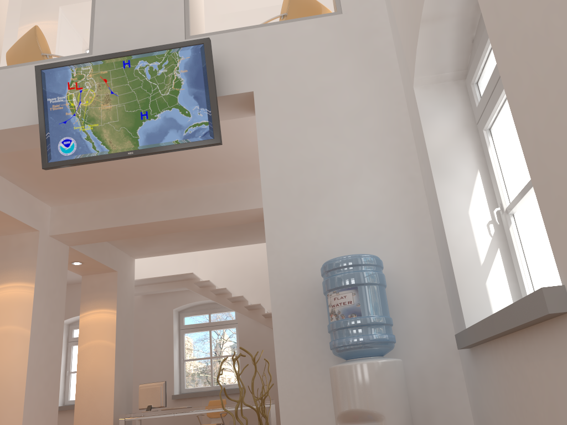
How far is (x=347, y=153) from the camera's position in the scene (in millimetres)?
3521

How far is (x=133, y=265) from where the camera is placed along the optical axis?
8941mm

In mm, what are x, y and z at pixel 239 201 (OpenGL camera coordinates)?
(-554, 143, -6181)

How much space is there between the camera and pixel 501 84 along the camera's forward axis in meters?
2.61

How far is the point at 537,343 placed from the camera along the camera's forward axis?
69.1 inches

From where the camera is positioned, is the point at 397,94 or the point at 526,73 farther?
the point at 397,94

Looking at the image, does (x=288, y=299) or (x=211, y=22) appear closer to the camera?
(x=288, y=299)

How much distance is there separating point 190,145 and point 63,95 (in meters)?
1.09

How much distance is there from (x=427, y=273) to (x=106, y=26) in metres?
3.32

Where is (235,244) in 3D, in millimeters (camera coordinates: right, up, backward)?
(-863, -567, -8744)

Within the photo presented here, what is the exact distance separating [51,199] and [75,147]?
292cm

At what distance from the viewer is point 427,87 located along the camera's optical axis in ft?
10.7

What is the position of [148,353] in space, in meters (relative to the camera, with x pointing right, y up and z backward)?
(-2.65, -2.77, -9.63)

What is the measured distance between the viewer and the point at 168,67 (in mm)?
3703

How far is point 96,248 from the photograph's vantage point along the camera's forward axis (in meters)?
7.61

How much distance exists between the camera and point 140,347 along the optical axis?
970 cm

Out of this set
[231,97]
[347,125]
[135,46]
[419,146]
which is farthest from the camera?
[135,46]

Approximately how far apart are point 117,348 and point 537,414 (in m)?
7.18

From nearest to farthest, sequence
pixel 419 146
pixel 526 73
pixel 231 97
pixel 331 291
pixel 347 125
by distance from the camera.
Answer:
pixel 526 73 < pixel 331 291 < pixel 419 146 < pixel 347 125 < pixel 231 97

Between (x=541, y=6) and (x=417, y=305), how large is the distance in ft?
6.77

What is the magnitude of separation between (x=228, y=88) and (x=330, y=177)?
112cm

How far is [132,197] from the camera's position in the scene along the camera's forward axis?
6393mm

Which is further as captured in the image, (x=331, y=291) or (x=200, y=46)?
(x=200, y=46)
